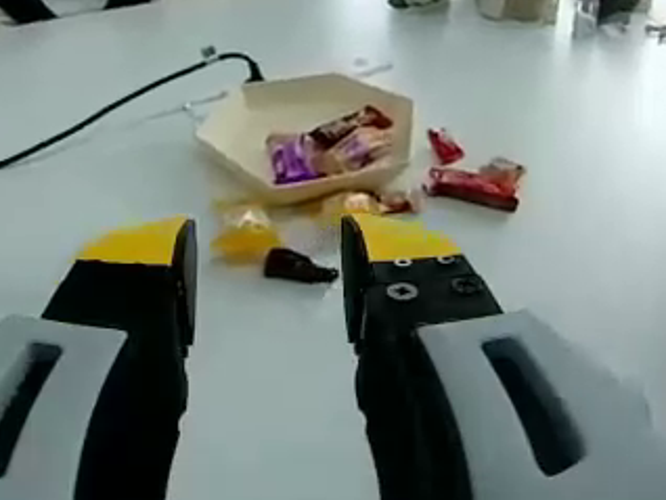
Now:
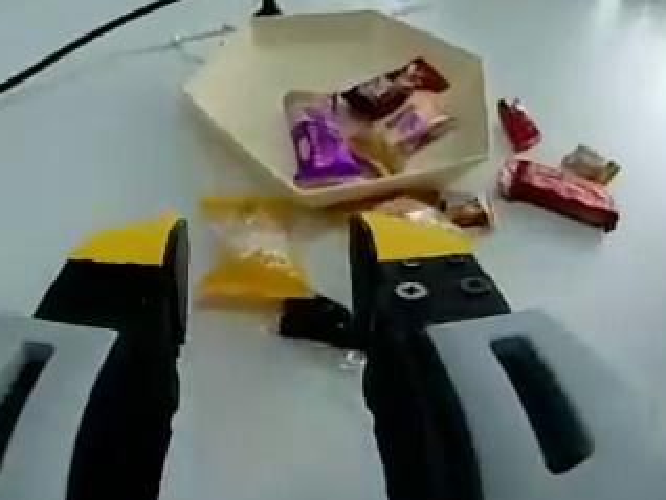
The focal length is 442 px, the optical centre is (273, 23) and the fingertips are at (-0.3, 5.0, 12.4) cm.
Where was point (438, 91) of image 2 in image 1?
[383, 127]
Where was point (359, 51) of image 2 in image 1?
[325, 104]
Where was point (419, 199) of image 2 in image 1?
[361, 194]
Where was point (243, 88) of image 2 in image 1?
[239, 133]
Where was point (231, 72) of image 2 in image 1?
[229, 122]
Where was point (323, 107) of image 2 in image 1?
[294, 141]
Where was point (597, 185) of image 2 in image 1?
[506, 182]
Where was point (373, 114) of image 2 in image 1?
[329, 143]
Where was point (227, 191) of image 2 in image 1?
[229, 198]
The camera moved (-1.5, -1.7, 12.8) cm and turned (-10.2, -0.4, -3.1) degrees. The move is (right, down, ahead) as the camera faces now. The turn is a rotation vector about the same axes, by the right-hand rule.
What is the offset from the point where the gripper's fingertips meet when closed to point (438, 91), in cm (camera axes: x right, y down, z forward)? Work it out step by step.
Same point in image 1: (383, 127)
Lens distortion: too large to triangulate
Depth: about 31.9 cm
Right of the camera: about 12.7 cm
Down from the camera: about 5.2 cm
From the fingertips = (right, down, depth) - fingertips = (12.7, 5.2, 31.9) - (-0.3, 5.0, 12.4) = (13.0, 0.2, 19.5) cm
Between the fingers? no
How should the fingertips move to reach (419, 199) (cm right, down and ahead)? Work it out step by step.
Same point in image 1: (361, 194)
Lens distortion: large, but it has little effect on this depth
With the camera's turn undone = (361, 194) rotated by (10.2, 0.4, 3.1) degrees = (353, 113)
Disparity in y = 113 - 199 = -86 px
Pixels from centre = 113 - 23 = 90 px
Depth = (focal length * move down - pixels from centre * move ahead) / disparity = (442 * (-1.7) - 90 * 12.8) / (-86) = (-751.4 - 1152) / (-86) = -1903.4 / (-86) = 22.1 cm
Right of the camera: about 8.1 cm
Down from the camera: about 9.8 cm
From the fingertips = (right, down, depth) - fingertips = (8.1, 9.8, 22.1) - (-0.3, 5.0, 12.4) = (8.4, 4.8, 9.7) cm
Between the fingers? no
